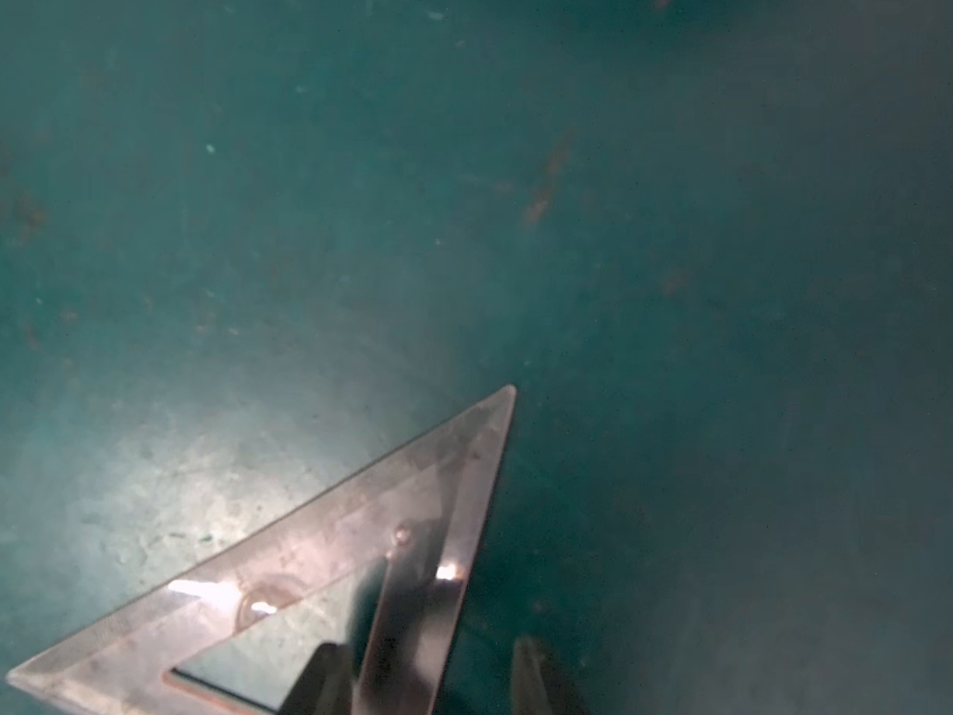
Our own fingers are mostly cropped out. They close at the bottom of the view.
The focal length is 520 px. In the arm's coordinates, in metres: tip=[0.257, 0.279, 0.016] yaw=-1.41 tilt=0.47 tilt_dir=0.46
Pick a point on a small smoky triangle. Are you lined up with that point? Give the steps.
Small smoky triangle: at (353, 524)
Spot straight below the gripper: (423, 656)
Error right in the picture ~ -0.014 m
Error up in the picture ~ 0.025 m
Picture right, in the arm's axes = (cos(yaw), sin(yaw)) = (cos(-1.41), sin(-1.41)) = (0.160, -0.987)
Picture up, in the arm's axes = (-sin(yaw), cos(yaw)) = (0.987, 0.160)
Move = error right * picture right + error up * picture up = -0.014 * (0.160, -0.987) + 0.025 * (0.987, 0.160) = (0.022, 0.018) m
Goal = tip + move = (0.257, 0.279) + (0.022, 0.018) = (0.279, 0.297) m
Length of the move = sqrt(0.022**2 + 0.018**2) = 0.028 m
Lined up (within 0.02 m)? 0.028 >= 0.02, so no
